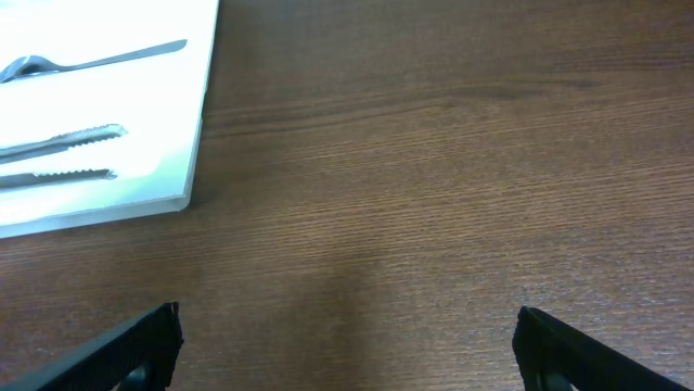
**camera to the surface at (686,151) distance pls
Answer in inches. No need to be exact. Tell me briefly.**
The surface at (686,151) sits 8 in from the camera.

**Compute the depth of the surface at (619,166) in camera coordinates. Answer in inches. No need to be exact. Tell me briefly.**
Measured from the camera, the surface at (619,166) is 8 in away.

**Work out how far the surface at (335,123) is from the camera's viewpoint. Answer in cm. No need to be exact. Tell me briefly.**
The estimated depth of the surface at (335,123) from the camera is 27 cm.

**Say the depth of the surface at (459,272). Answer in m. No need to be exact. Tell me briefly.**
In camera coordinates, the surface at (459,272) has a depth of 0.20 m.

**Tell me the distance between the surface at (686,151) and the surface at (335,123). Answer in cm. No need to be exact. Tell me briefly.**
The distance from the surface at (686,151) to the surface at (335,123) is 22 cm.

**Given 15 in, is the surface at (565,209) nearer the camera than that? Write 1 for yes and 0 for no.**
1

